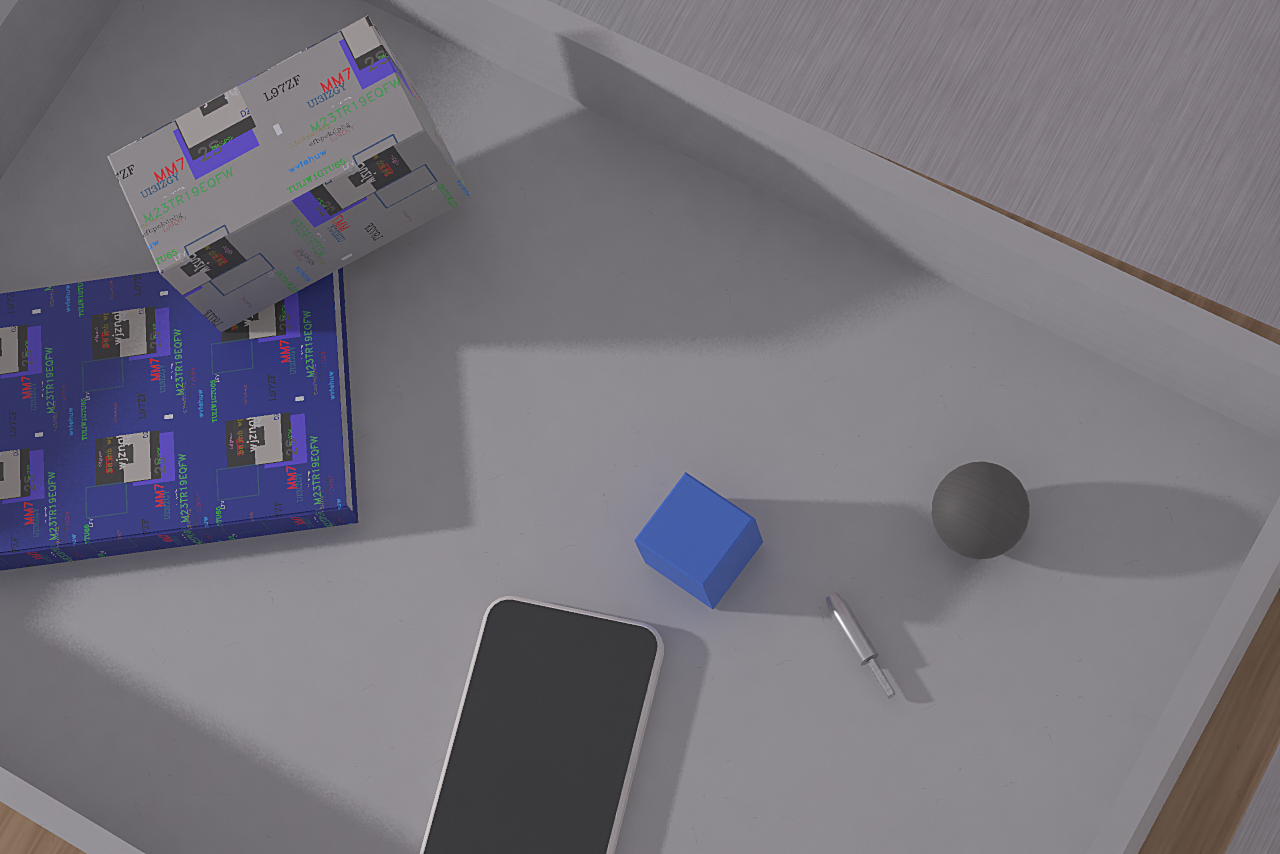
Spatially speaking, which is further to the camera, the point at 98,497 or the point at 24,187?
the point at 24,187

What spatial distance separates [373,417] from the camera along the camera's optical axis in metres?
1.22

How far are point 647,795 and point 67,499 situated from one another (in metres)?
0.28

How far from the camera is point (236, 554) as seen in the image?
3.962ft

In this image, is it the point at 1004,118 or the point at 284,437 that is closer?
the point at 284,437

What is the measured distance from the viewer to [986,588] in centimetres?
115.6

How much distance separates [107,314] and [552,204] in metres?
0.20

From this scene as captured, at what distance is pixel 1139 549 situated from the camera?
1153mm

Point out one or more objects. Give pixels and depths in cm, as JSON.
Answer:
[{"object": "box", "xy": [289, 176], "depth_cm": 115.0}, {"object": "ball", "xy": [980, 510], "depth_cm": 112.7}]

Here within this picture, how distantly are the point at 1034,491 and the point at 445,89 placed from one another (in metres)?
0.32

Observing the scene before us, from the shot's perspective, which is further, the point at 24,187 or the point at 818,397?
the point at 24,187

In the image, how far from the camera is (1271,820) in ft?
6.20

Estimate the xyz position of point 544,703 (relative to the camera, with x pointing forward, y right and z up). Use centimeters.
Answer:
(115.8, -3.9, -11.4)

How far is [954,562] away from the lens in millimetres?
1162

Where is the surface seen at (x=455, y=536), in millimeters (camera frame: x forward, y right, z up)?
(1196, -78, -47)

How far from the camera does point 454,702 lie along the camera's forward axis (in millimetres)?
1172

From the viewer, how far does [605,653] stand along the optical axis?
1.16 metres

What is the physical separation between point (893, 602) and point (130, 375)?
13.53 inches
